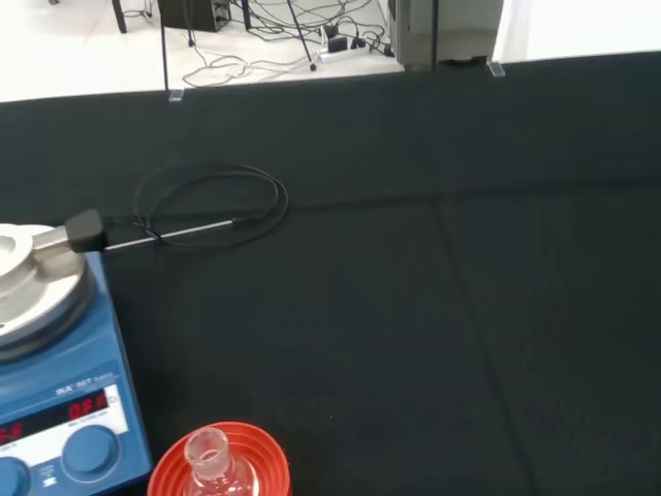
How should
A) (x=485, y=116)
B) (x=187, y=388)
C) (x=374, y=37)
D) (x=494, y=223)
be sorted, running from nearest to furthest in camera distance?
(x=187, y=388)
(x=494, y=223)
(x=485, y=116)
(x=374, y=37)

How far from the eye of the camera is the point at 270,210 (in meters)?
0.736

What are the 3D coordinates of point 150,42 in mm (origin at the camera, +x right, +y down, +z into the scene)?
(-774, -873, 2688)

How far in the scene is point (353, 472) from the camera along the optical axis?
1.584 feet

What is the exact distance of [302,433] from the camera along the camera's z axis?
0.510 m

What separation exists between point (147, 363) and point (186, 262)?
134mm

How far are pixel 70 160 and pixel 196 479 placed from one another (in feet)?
1.843

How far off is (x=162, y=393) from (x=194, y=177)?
12.89 inches

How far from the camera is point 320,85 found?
0.968 metres

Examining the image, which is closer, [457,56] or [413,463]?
[413,463]

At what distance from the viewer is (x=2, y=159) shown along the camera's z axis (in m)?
0.840

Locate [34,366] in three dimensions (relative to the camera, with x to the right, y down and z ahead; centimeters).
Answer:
(-23.4, 9.2, 49.8)

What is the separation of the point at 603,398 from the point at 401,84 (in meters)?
0.584

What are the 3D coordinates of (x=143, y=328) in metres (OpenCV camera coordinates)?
(-0.181, 0.075, 0.603)

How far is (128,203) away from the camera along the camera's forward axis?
0.756m

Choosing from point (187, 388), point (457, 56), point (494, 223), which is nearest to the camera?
point (187, 388)

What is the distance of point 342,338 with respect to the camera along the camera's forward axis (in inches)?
22.98

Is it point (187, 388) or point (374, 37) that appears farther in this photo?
point (374, 37)

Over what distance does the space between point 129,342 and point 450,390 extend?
0.296 metres

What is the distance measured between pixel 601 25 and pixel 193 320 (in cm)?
142.1

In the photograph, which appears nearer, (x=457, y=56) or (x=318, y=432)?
(x=318, y=432)

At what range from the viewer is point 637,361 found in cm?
55.2

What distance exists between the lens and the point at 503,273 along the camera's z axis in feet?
2.104
